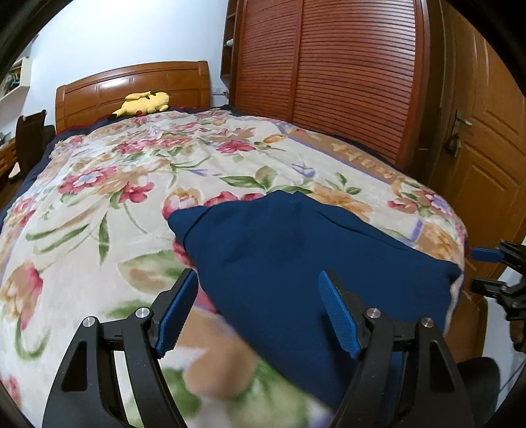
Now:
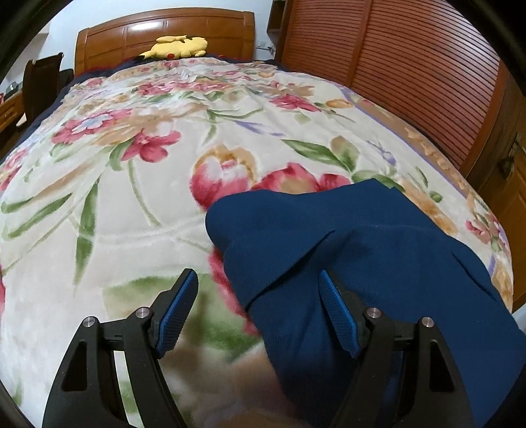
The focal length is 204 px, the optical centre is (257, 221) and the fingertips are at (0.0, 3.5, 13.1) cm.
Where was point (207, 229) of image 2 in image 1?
[170, 228]
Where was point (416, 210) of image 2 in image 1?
[310, 202]
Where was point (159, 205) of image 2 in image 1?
[145, 223]
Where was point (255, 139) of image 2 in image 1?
[201, 180]
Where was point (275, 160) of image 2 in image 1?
[213, 192]
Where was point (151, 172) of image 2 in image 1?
[138, 207]
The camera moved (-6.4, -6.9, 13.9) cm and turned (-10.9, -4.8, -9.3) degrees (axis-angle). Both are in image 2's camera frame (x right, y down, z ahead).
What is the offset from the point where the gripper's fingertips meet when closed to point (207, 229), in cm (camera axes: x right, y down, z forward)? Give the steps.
Match in image 1: (170, 228)
Lens distortion: small
With the camera's turn undone = (170, 228) rotated by (10.9, 4.8, 9.3) degrees = (191, 177)
Parallax in y = 177 - 229 = -52 px
Pixels from centre = 177 - 221 = -44 px
Depth = (focal length * move down - pixels from centre * move ahead) / parallax = (204 * (-6.9) - (-44) * 13.9) / (-52) = (-1407.6 - (-611.6)) / (-52) = -796 / (-52) = 15.3 cm
Right of the camera = (x - centre x) * depth / focal length = (207 - 257) * 15.3 / 204 = -3.8 cm
Down from the camera = (y - centre y) * depth / focal length = (229 - 221) * 15.3 / 204 = 0.6 cm
From the fingertips = (right, down, depth) - fingertips = (-3.8, 0.6, 15.3) - (0.0, 3.5, 13.1) = (-3.8, -2.9, 2.2) cm
Between the fingers? no
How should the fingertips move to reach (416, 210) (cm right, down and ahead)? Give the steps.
Match in image 1: (310, 202)
Lens distortion: too large to triangulate
Depth by eye ≈ 20.2 cm
Right of the camera ≈ 20.3 cm
Down from the camera ≈ -1.3 cm
From the fingertips = (right, down, depth) - fingertips = (20.3, -1.3, 20.2) - (0.0, 3.5, 13.1) = (20.3, -4.8, 7.1) cm
Between the fingers? no
